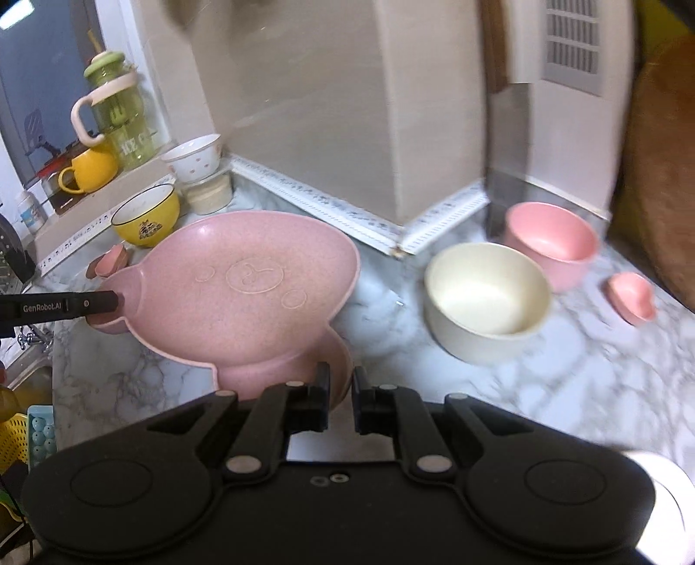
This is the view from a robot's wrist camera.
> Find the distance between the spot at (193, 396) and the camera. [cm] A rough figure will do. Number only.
28
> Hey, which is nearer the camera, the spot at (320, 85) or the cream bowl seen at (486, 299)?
spot at (320, 85)
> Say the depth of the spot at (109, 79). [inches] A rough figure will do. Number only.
15
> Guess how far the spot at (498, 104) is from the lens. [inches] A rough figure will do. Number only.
11
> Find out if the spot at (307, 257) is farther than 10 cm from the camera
Yes
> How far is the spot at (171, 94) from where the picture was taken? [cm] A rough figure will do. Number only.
46
